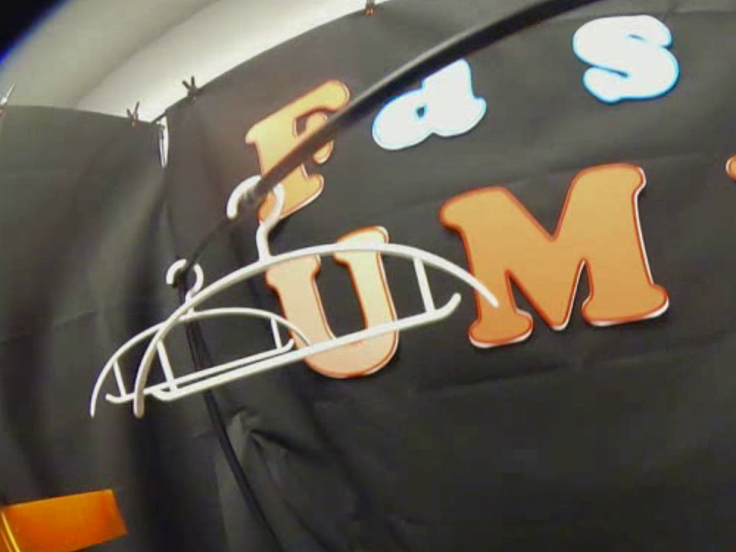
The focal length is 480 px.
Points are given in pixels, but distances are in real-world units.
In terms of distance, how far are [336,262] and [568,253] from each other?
442 millimetres

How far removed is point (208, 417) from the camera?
3.231 ft

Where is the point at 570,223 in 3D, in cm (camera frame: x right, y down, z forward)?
(32.9, -10.9, 74.0)

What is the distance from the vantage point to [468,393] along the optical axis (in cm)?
83.2

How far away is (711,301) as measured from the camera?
2.080 ft

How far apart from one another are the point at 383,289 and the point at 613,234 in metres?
0.43

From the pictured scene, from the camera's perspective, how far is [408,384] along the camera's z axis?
0.89 m

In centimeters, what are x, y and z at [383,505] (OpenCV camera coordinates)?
(-0.1, 58.8, 98.8)

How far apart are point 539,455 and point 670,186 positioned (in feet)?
2.03

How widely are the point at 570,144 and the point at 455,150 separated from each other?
0.670ft

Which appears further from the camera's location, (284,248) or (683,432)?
(284,248)

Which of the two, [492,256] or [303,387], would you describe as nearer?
[492,256]

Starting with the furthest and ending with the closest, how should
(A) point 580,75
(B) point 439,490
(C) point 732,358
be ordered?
(B) point 439,490 > (A) point 580,75 > (C) point 732,358

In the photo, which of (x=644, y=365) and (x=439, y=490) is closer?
(x=644, y=365)

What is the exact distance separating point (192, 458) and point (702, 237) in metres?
1.18

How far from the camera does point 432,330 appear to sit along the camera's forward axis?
0.85m

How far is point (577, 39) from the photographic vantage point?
0.77m

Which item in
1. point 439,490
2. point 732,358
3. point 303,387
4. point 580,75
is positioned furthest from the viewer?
point 303,387

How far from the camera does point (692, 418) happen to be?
64.3cm

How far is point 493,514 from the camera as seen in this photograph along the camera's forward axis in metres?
0.85

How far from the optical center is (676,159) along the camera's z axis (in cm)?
67.6

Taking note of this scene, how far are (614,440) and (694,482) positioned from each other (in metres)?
0.20

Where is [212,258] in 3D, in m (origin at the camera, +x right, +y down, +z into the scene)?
(-0.334, -0.057, 0.962)
